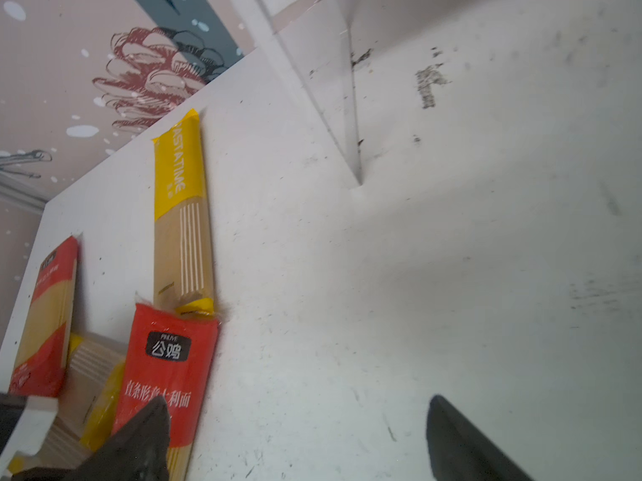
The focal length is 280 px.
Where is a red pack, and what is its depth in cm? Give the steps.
Position in the image: (172, 343)
Endpoints: (125, 369), (205, 386)
Span in the image = sqrt((205 - 125)**2 + (386 - 369)**2) = 82 px
True span ~ 7.4 cm
Depth = focal length * true span / span in the image = 280 * 7.4 / 82 = 25.3 cm
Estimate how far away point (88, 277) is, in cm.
46.7
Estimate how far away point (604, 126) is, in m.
0.185
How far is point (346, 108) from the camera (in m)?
0.301
